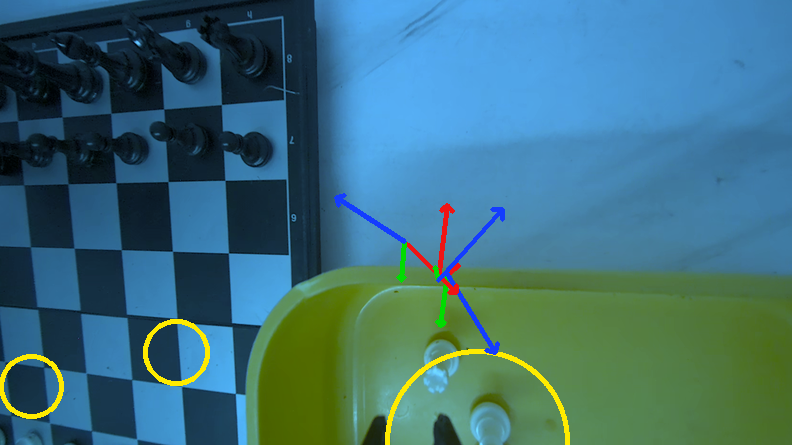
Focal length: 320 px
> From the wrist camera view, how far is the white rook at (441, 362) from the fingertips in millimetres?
About 57 mm
